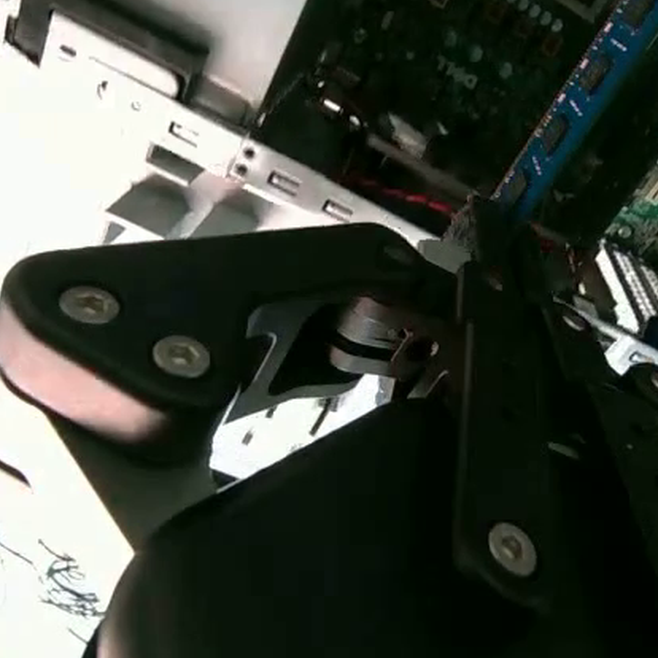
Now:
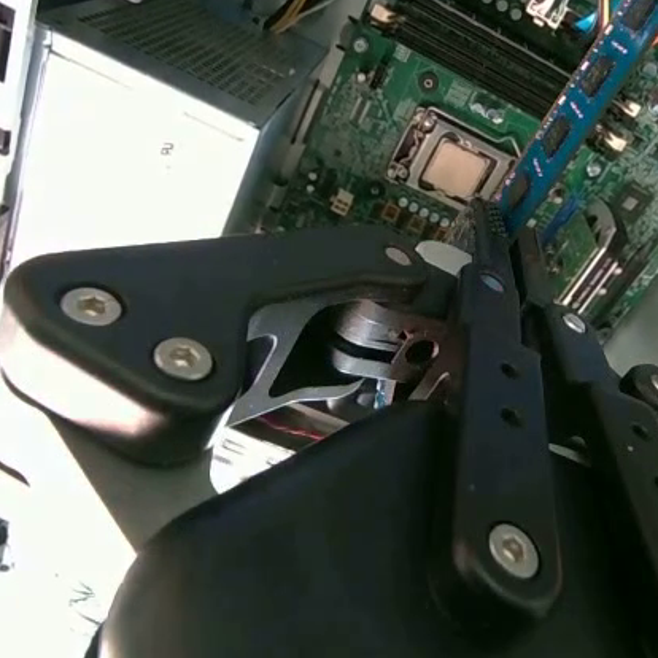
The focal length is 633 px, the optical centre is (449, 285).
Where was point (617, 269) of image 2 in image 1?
out of view
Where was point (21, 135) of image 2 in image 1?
out of view
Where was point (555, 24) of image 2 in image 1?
out of view
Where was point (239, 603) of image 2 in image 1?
on the gripper
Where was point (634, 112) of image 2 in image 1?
out of view
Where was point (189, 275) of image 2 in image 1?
on the gripper
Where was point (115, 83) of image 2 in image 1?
out of view
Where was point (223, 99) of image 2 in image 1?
out of view
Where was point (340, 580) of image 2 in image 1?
on the gripper
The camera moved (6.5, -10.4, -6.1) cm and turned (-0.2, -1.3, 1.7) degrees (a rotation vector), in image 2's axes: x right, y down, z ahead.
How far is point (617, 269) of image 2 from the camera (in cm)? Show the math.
Match in image 1: out of view, so can't triangulate
Depth ≈ 41.0 cm
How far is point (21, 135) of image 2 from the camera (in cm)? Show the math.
Match in image 1: out of view, so can't triangulate
Depth ≈ 23.4 cm
